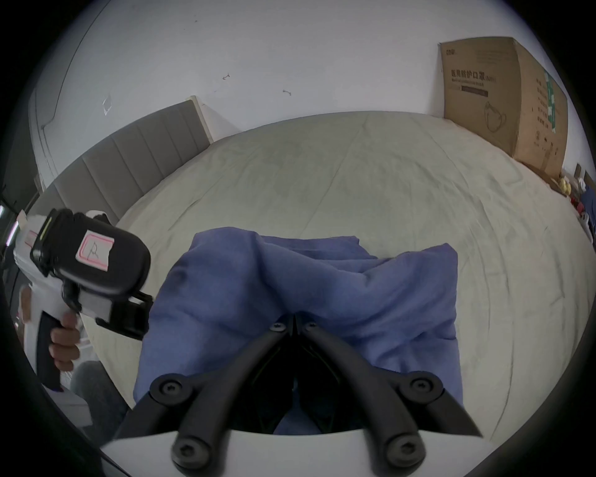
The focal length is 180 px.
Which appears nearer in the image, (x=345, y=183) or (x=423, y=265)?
(x=423, y=265)

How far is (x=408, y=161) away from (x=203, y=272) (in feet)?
1.118

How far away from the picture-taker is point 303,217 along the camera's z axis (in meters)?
0.203

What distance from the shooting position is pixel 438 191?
0.610 feet

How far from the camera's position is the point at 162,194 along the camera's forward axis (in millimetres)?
447

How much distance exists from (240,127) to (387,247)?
3.818 ft

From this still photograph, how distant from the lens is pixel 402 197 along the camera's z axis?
19.2 cm

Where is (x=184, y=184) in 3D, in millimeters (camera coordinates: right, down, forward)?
(-327, -156, 427)

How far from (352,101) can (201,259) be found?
1.047 meters

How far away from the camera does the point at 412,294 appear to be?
0.098 metres

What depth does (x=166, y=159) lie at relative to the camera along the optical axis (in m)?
0.671

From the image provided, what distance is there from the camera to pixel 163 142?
0.630 metres

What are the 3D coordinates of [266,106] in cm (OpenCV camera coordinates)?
(-18.6, -77.5, 83.2)

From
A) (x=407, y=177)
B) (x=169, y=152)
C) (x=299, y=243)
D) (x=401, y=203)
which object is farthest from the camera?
(x=169, y=152)

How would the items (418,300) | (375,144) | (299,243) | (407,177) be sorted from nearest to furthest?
(418,300) < (299,243) < (407,177) < (375,144)

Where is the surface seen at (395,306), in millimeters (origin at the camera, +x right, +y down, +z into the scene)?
(64, 44, 99)

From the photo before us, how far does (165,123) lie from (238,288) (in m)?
1.042

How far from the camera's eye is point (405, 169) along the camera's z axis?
23.5 cm

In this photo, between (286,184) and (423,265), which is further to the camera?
(286,184)

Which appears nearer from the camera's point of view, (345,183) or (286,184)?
(345,183)

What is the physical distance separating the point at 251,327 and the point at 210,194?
29.2 centimetres

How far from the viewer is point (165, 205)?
36.1cm

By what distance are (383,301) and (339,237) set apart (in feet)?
0.246
